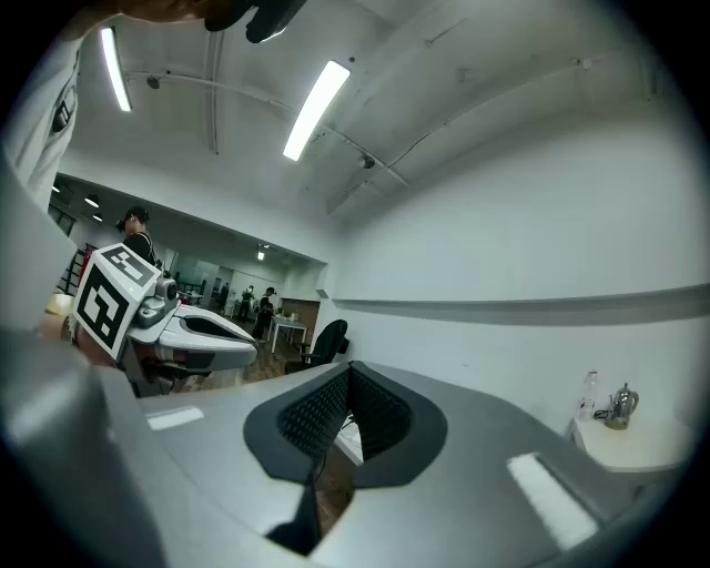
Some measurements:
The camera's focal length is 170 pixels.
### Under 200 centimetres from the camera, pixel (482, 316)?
yes

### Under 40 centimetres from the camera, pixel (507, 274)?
no

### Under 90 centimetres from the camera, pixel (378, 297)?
no

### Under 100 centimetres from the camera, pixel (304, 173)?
no

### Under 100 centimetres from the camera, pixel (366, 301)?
no

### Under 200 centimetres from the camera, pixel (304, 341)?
no

